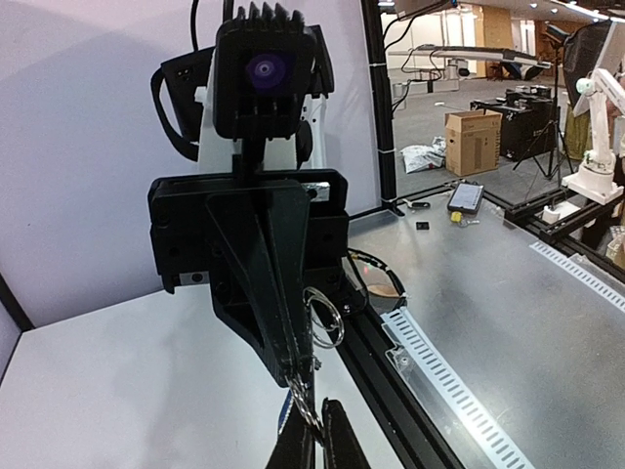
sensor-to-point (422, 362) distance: 17.1 inches
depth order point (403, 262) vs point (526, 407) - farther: Point (403, 262)
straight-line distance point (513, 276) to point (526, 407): 11.0 inches
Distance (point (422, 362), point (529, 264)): 12.8 inches
